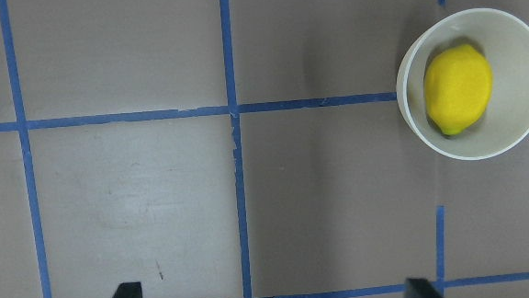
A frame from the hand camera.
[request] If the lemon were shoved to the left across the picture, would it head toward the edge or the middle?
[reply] the middle
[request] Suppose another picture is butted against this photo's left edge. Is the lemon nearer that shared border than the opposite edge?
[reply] no
